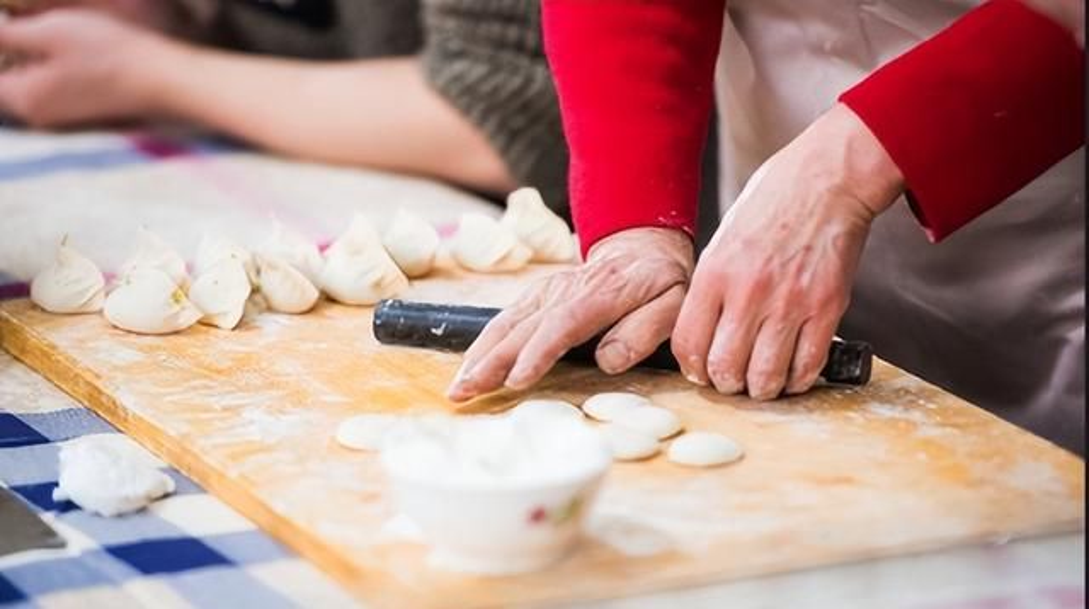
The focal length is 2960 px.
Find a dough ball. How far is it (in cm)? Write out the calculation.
Pixel: (109, 475)
Opposite edges: (60, 468), (172, 483)
Apparent span = sqrt((172 - 60)^2 + (483 - 468)^2) = 113 px
Actual span: about 5.7 cm
Distance from the camera = focal length * actual span / apparent span = 2960 * 5.7 / 113 = 149.3 cm
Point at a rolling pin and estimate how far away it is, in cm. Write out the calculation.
Pixel: (475, 317)
Opposite edges: (373, 324), (870, 364)
Apparent span = sqrt((870 - 373)^2 + (364 - 324)^2) = 499 px
Actual span: about 28.3 cm
Distance from the camera = focal length * actual span / apparent span = 2960 * 28.3 / 499 = 167.9 cm
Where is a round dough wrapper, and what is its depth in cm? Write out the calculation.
Pixel: (703, 449)
Opposite edges: (667, 451), (744, 451)
Apparent span = 744 - 667 = 77 px
Actual span: about 3.9 cm
Distance from the camera = focal length * actual span / apparent span = 2960 * 3.9 / 77 = 149.9 cm
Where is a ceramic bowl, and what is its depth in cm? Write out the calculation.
Pixel: (499, 500)
Opposite edges: (393, 499), (599, 485)
Apparent span = sqrt((599 - 393)^2 + (499 - 485)^2) = 206 px
Actual span: about 9.3 cm
Distance from the camera = focal length * actual span / apparent span = 2960 * 9.3 / 206 = 133.6 cm
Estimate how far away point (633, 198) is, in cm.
172.0
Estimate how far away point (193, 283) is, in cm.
178.0
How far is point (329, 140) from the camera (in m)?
2.436
